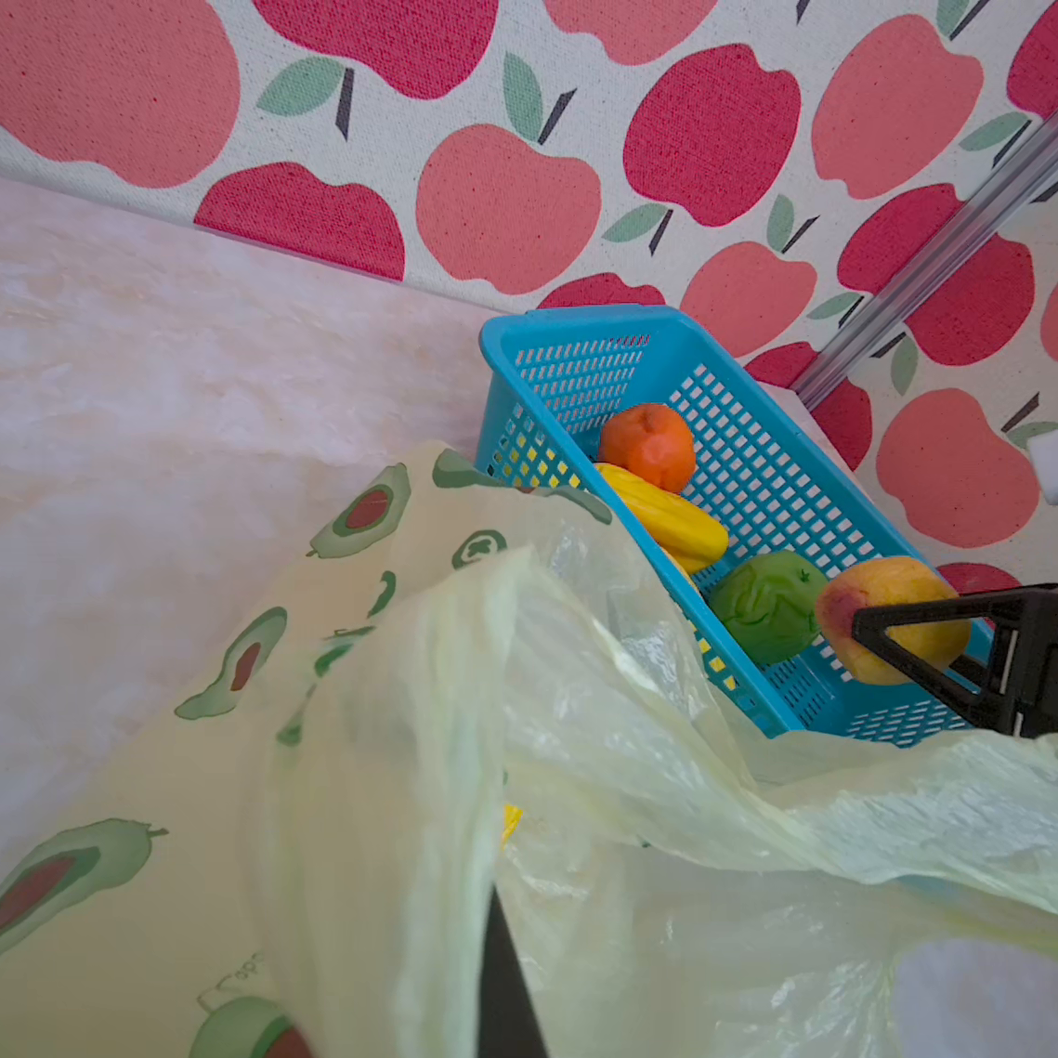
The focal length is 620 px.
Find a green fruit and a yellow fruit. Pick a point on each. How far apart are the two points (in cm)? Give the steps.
Green fruit: at (766, 594), depth: about 39.9 cm
Yellow fruit: at (673, 520), depth: about 39.6 cm
Difference across the image: about 7.5 cm
Depth difference = 39.9 - 39.6 = 0.3 cm
Total distance = sqrt(difference across the image^2 + depth difference^2) = sqrt(7.5^2 + 0.3^2) = 7.5 cm
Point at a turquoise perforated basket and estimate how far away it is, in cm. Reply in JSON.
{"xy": [581, 365], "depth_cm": 43.5}
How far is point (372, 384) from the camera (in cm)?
46.3
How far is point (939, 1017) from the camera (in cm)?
35.9
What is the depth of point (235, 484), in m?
0.36
